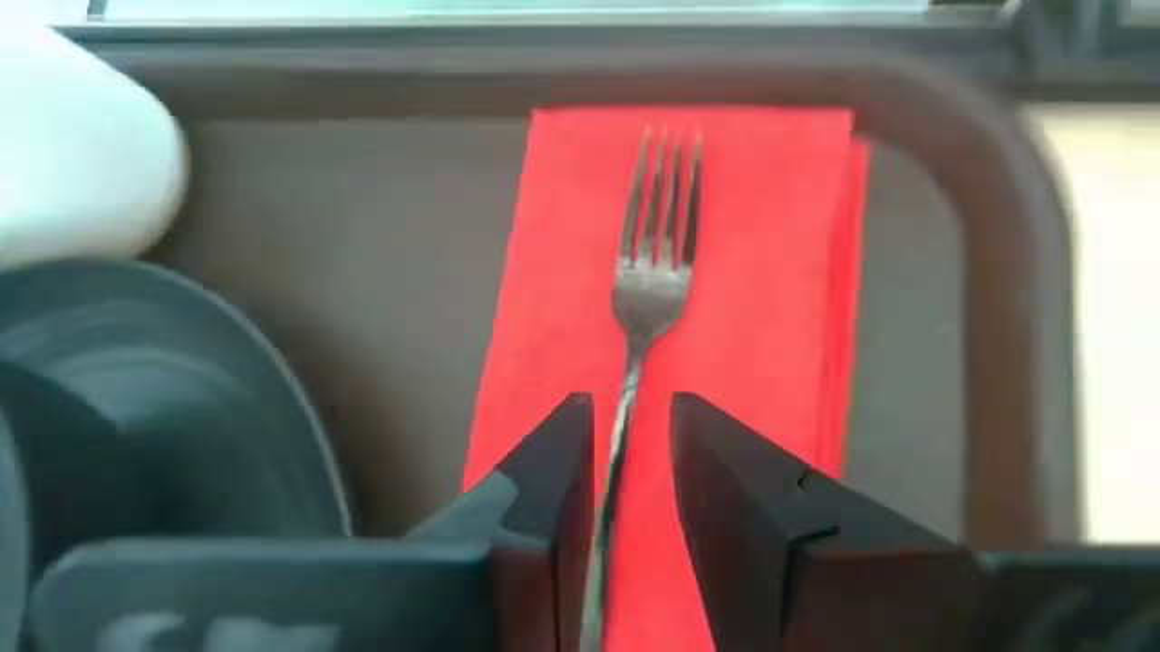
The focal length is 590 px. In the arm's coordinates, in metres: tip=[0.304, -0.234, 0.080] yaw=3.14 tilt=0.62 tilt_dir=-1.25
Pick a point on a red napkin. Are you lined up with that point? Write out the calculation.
Red napkin: at (725, 292)
Going straight down, the gripper lands at: (668, 436)
Error right in the picture ≈ 0.019 m
Error up in the picture ≈ 0.043 m
Picture right, in the arm's axes = (cos(yaw), sin(yaw)) = (cos(3.14), sin(3.14)) = (-1.000, 0.002)
Picture up, in the arm's axes = (-sin(yaw), cos(yaw)) = (-0.002, -1.000)
Move = error right × picture right + error up × picture up = 0.019 × (-1.000, 0.002) + 0.043 × (-0.002, -1.000) = (-0.019, -0.043) m
Goal = tip + move = (0.304, -0.234) + (-0.019, -0.043) = (0.285, -0.277) m
Length of the move = √((-0.019)² + (-0.043)²) = 0.047 m
Lined up (within 0.02 m)? 0.047 ≥ 0.02, so no
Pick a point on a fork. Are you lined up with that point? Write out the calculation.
Fork: at (651, 272)
Going straight down, the gripper lands at: (668, 436)
Error right in the picture ≈ -0.004 m
Error up in the picture ≈ 0.052 m
Picture right, in the arm's axes = (cos(yaw), sin(yaw)) = (cos(3.14), sin(3.14)) = (-1.000, 0.002)
Picture up, in the arm's axes = (-sin(yaw), cos(yaw)) = (-0.002, -1.000)
Move = error right × picture right + error up × picture up = -0.004 × (-1.000, 0.002) + 0.052 × (-0.002, -1.000) = (0.004, -0.052) m
Goal = tip + move = (0.304, -0.234) + (0.004, -0.052) = (0.308, -0.286) m
Length of the move = √(0.004² + (-0.052)²) = 0.052 m
Lined up (within 0.02 m)? 0.052 ≥ 0.02, so no
